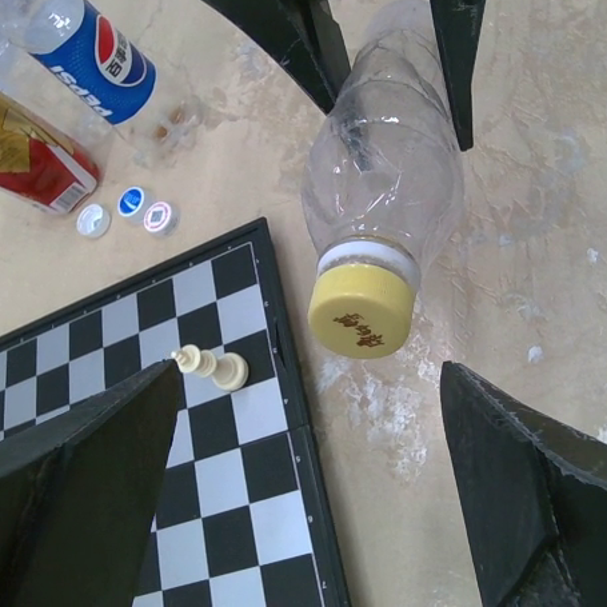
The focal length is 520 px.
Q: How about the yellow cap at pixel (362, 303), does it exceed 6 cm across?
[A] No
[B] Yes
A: A
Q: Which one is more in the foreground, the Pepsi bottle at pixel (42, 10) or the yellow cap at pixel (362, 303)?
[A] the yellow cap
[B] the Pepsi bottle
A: A
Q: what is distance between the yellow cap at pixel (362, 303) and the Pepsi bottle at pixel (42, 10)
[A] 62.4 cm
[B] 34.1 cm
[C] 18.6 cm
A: B
